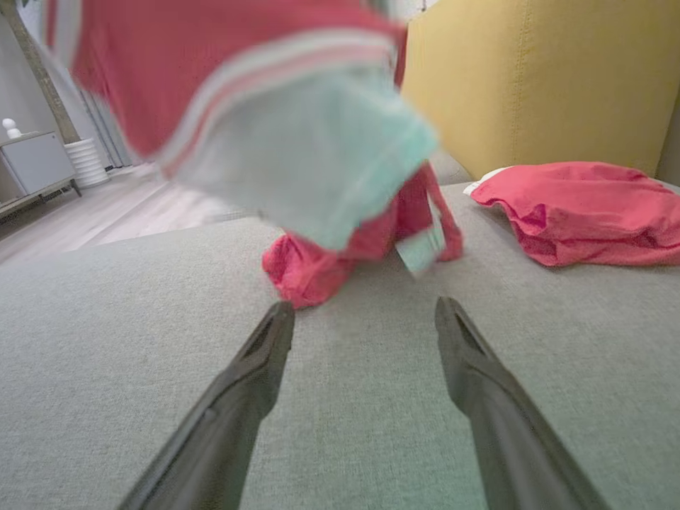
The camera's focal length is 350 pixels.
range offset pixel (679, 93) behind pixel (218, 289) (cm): 24.2
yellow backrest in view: Yes.
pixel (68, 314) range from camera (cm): 33.0
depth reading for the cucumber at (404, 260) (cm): No cucumber in this image.
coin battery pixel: Not in view.
